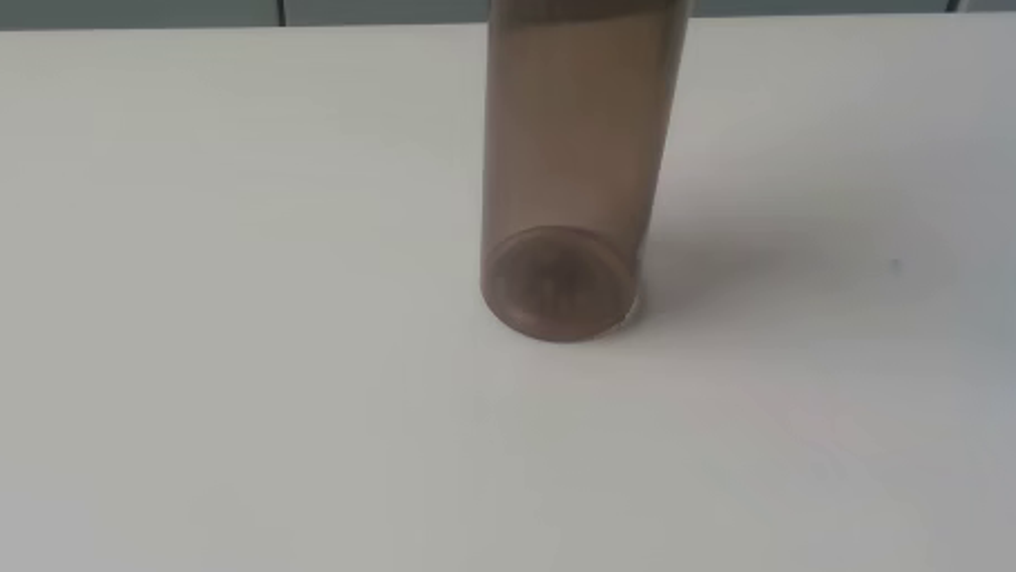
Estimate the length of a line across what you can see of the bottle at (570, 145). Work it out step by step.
Actual span ≈ 5.8 cm
Edges: (487, 143), (662, 149)
Span in pixels = √((662 - 487)² + (149 - 143)²) = 175 px
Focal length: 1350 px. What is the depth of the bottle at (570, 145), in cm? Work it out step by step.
Depth = focal length · actual span / span in pixels = 1350 · 5.8 / 175 = 44.7 cm
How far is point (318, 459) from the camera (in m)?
0.476
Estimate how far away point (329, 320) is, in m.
0.521
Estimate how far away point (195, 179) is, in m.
0.572
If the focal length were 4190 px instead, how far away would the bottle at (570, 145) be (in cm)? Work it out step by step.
Depth = focal length · actual span / span in pixels = 4190 · 5.8 / 175 = 138.9 cm
